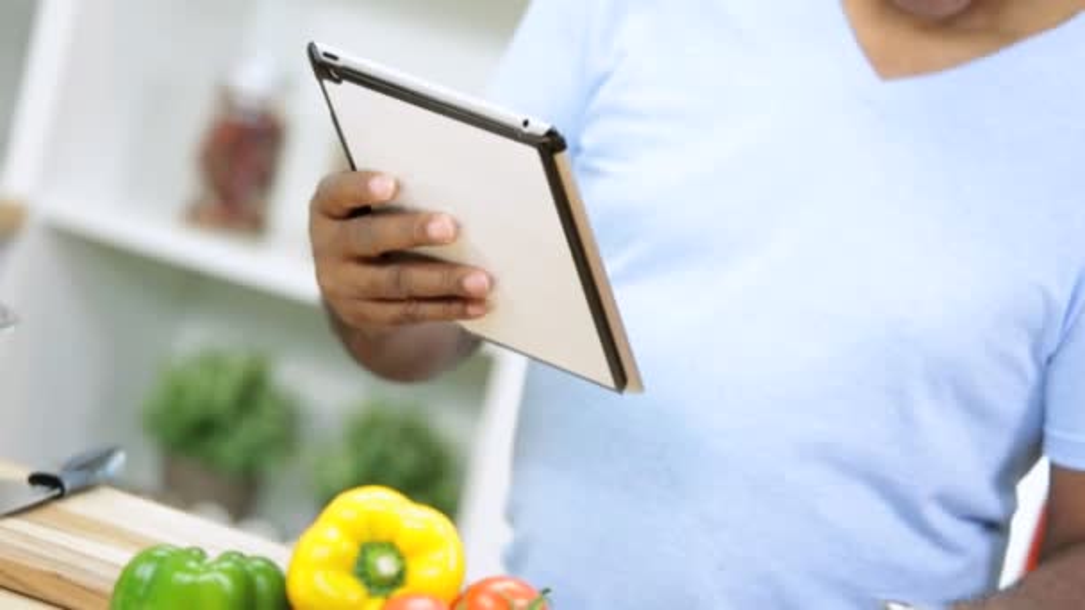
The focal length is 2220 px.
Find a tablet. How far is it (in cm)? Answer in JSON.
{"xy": [491, 211], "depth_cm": 126.4}
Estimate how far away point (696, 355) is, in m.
1.412
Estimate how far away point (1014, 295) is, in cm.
137.2
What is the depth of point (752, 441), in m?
1.406
